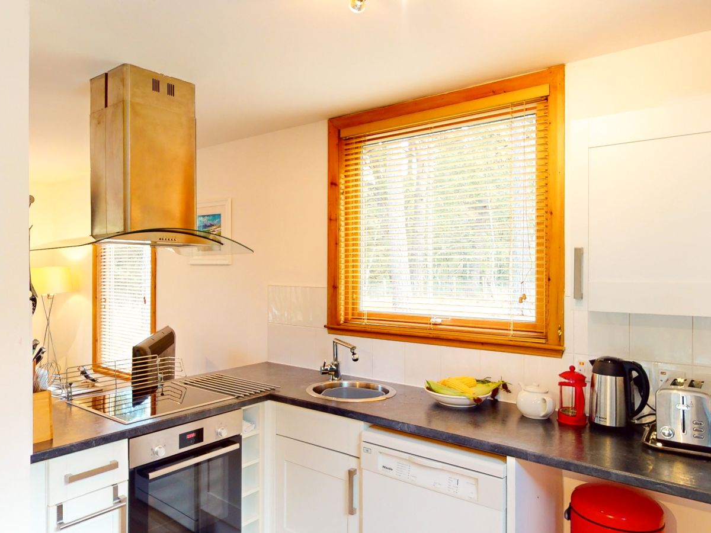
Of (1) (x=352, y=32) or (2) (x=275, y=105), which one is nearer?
(1) (x=352, y=32)

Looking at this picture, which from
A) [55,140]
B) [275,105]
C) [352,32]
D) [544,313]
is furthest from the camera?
[55,140]

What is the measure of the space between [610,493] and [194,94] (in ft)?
7.99

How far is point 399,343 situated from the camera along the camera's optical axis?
8.35 ft

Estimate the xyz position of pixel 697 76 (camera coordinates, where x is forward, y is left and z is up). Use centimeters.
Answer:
(182, -130, 72)

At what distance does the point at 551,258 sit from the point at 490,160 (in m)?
0.55

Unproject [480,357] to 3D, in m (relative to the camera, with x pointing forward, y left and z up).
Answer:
(2.28, -0.60, -0.44)

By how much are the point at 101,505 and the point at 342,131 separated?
2149 millimetres

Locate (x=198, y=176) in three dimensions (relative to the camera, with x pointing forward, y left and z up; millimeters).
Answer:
(3602, 1207, 693)

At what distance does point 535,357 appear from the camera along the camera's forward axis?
2.13m

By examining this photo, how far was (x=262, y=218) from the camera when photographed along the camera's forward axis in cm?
318

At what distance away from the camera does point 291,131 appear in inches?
119

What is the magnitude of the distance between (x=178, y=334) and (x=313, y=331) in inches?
56.0

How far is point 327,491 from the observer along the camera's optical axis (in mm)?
2098

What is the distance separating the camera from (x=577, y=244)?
180 cm

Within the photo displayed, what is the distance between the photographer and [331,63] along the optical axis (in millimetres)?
2082

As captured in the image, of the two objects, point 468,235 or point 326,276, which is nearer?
point 468,235

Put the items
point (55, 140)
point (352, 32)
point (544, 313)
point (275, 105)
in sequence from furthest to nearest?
point (55, 140) → point (275, 105) → point (544, 313) → point (352, 32)

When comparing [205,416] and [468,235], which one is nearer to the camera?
[205,416]

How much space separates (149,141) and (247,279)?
4.50ft

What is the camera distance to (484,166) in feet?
7.54

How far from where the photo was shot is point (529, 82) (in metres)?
2.15

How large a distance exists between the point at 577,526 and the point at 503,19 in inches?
71.4
